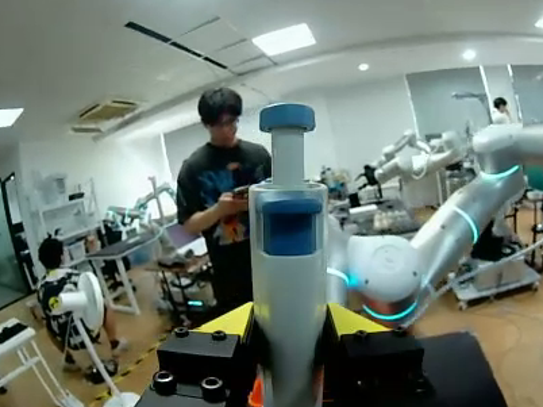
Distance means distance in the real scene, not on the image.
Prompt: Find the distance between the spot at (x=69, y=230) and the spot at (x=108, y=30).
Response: About 3.395 meters

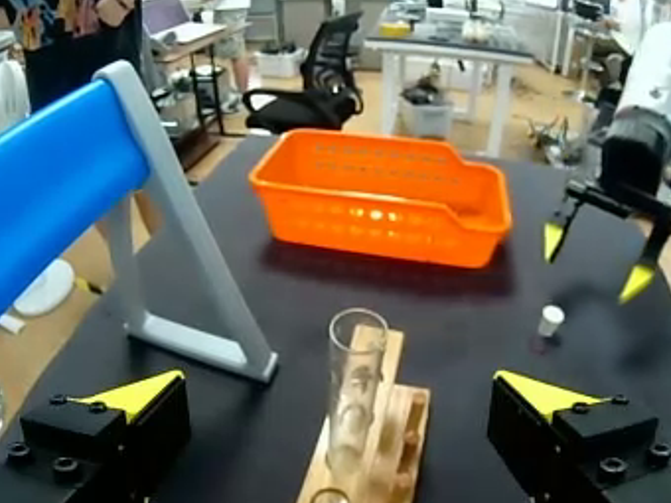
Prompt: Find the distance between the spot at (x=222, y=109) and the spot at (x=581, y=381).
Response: About 2.815 meters

